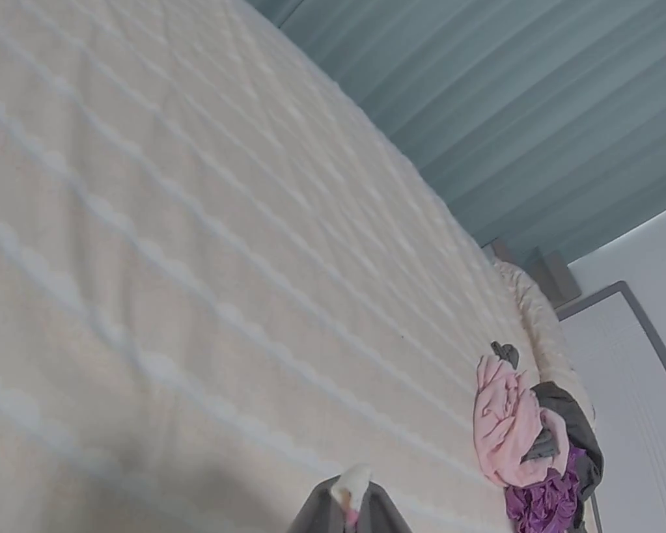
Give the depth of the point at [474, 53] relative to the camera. 1.103m
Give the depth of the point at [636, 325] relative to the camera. 1.092m
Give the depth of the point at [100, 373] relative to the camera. 0.182m
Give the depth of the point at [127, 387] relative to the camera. 0.189m
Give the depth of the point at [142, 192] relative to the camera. 0.282m
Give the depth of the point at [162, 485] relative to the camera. 0.167m
